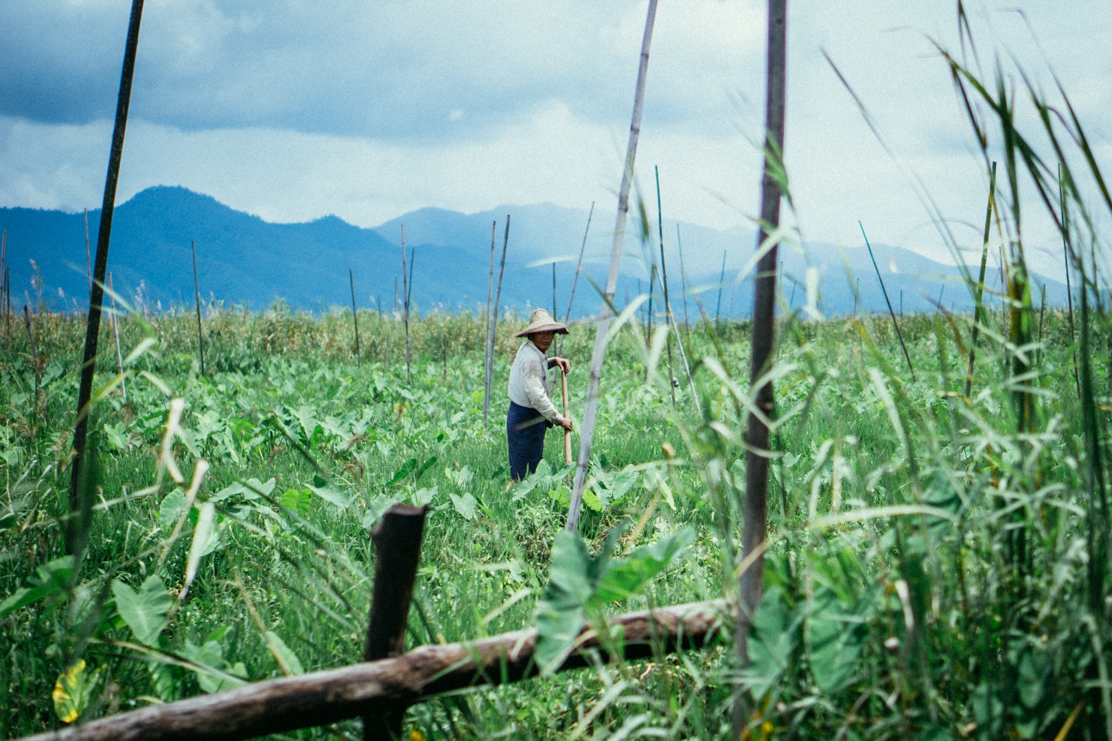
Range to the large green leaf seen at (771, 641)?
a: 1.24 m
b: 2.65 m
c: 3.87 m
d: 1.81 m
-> b: 2.65 m
